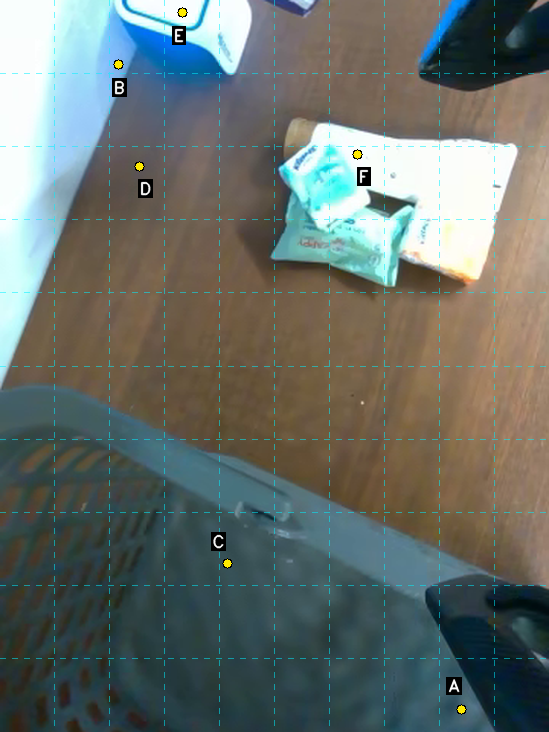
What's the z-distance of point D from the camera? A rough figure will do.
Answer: 56 cm
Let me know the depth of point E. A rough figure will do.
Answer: 49 cm
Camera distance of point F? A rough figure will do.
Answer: 45 cm
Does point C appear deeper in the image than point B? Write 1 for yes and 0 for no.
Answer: 0
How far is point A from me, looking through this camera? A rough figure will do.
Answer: 41 cm
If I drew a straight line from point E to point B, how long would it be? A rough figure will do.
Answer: 12 cm
